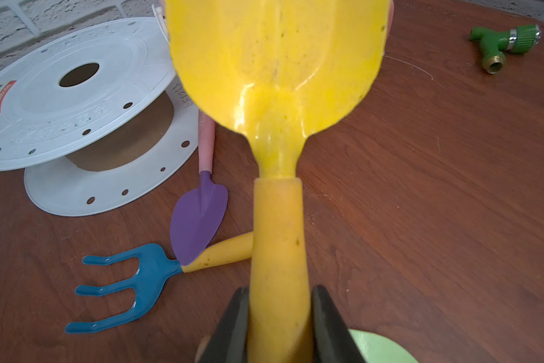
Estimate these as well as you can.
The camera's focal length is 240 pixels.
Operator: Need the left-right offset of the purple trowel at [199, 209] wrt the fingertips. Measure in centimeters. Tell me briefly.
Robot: I'd say 9.9 centimeters left.
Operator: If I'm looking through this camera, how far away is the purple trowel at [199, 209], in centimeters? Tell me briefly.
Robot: Around 29.2 centimeters.
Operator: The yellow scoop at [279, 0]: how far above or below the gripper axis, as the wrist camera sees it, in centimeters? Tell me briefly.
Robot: 9.6 centimeters up relative to the gripper axis.
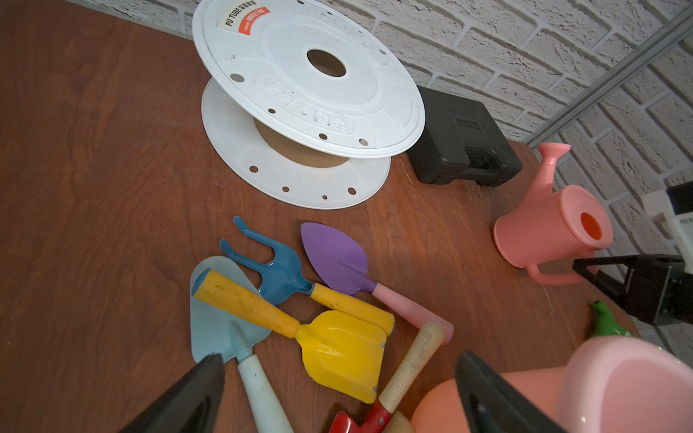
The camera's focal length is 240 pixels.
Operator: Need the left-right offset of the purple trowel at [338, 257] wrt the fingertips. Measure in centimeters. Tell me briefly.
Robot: I'd say 0.4 centimeters left.
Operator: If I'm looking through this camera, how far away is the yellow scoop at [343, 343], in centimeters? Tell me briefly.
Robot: Around 24.9 centimeters.
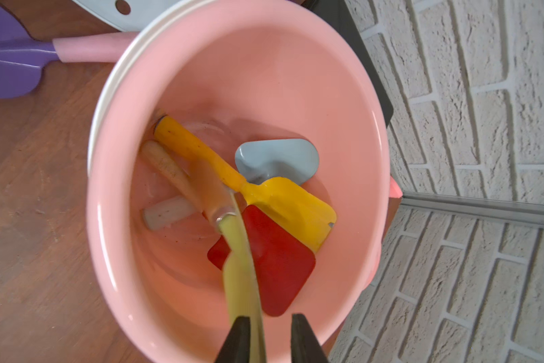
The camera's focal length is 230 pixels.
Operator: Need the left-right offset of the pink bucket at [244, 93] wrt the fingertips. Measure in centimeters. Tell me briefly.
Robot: I'd say 2.8 centimeters left.
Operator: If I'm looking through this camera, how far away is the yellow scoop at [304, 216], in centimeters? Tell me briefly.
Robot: Around 23.3 centimeters.
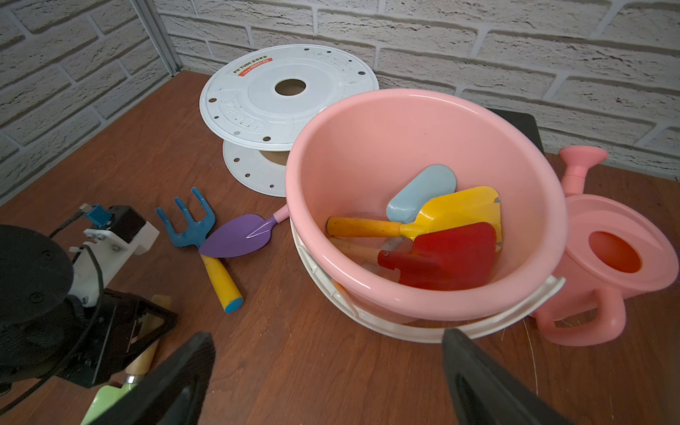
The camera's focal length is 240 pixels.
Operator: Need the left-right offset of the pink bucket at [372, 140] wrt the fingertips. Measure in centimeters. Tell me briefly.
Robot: I'd say 5.0 centimeters right.
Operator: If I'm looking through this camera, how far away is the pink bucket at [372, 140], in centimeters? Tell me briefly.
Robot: Around 28.8 centimeters.
